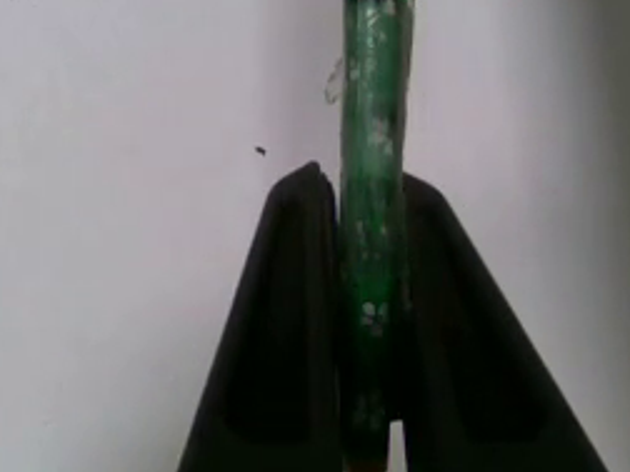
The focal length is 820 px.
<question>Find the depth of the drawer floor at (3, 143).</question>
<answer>209 mm</answer>
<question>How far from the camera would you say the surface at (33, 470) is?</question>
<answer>204 mm</answer>
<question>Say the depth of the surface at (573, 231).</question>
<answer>241 mm</answer>
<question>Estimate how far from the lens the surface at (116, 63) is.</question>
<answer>216 mm</answer>
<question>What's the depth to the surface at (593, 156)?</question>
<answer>244 mm</answer>
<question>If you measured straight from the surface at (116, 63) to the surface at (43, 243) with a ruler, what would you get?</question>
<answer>52 mm</answer>
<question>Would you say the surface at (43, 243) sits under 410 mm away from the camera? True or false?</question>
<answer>true</answer>
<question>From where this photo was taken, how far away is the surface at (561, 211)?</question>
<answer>240 mm</answer>
